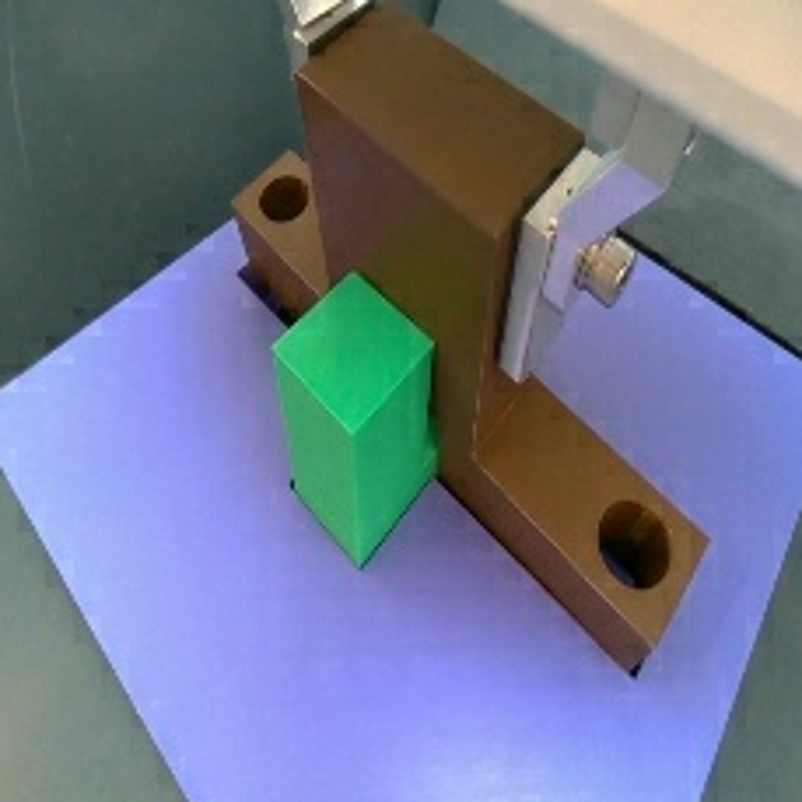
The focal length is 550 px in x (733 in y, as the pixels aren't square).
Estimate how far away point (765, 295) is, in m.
0.292
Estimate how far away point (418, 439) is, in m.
0.163
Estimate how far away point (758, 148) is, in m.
0.065
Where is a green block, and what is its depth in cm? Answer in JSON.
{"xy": [351, 376], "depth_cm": 13.8}
